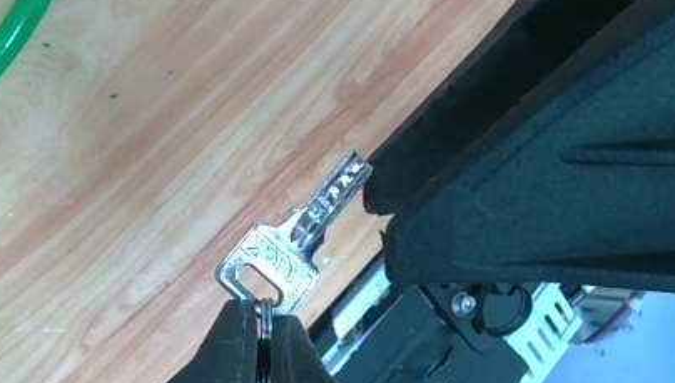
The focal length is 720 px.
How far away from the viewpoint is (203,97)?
34.1cm

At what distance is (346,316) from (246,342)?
26.4 cm

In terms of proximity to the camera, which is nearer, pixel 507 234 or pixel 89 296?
pixel 507 234

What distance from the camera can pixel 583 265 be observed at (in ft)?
0.43

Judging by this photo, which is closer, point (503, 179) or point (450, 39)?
point (503, 179)

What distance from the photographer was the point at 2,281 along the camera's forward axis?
29.1 centimetres

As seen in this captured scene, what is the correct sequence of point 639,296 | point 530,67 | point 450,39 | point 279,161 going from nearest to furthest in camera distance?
point 530,67, point 279,161, point 450,39, point 639,296

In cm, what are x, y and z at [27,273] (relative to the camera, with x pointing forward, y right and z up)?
(29.6, -13.3, -3.5)

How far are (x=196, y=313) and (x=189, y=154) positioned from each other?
75 millimetres

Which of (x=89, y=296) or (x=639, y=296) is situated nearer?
(x=89, y=296)

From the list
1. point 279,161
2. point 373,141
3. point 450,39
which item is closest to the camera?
point 279,161

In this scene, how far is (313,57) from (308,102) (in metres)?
0.02

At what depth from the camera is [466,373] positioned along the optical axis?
1.337ft

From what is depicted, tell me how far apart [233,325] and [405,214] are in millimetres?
36

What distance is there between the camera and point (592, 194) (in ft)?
0.42

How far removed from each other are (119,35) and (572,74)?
0.812ft

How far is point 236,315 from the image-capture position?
13.0 cm

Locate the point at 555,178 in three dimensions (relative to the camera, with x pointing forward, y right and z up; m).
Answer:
(0.127, 0.037, 0.002)

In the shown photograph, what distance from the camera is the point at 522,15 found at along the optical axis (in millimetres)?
152

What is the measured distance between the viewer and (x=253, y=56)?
1.167 feet

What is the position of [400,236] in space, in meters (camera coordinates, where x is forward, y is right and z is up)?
(0.128, 0.011, -0.008)

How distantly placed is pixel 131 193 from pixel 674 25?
25.3 centimetres

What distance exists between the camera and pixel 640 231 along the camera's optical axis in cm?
13.4
